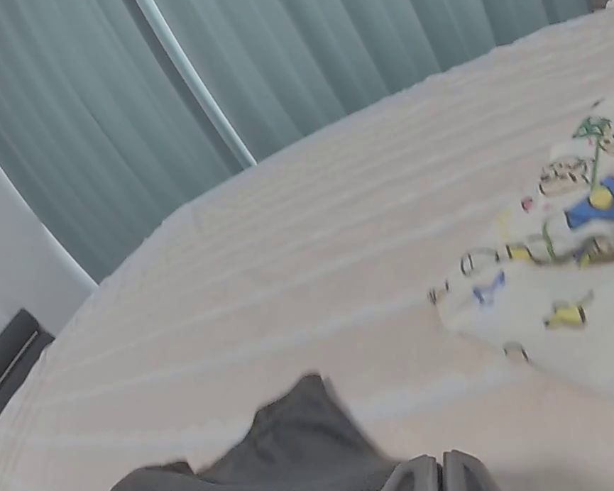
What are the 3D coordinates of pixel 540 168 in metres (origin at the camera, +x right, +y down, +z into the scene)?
(0.187, -0.067, 0.257)

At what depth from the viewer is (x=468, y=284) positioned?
17.1 centimetres

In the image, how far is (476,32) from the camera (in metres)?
1.068

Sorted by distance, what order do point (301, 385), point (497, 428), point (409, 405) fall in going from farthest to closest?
point (301, 385), point (409, 405), point (497, 428)

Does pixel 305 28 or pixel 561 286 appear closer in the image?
pixel 561 286

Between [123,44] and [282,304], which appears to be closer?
[282,304]

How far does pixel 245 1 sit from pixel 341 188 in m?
1.128

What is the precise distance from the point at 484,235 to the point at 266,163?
0.955 m

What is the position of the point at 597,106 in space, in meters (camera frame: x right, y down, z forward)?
(0.250, -0.134, 0.251)

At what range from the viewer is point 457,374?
0.528ft

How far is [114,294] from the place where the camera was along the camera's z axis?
0.905 meters

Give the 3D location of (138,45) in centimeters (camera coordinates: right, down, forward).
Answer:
(-73.5, -80.8, 144.6)

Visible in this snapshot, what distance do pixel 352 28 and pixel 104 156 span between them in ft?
4.395

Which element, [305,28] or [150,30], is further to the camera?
[150,30]

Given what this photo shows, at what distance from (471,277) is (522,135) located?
23.7 centimetres

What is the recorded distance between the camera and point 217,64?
1.412 meters

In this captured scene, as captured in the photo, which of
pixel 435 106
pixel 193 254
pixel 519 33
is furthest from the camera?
pixel 519 33

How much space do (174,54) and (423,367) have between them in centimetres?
161.9

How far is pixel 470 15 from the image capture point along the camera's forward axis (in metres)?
1.043

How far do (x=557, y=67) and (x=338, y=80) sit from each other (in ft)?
3.116

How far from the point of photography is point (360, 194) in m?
0.441

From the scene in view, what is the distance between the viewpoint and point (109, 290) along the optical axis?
101.7 centimetres

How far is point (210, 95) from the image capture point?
1488 mm
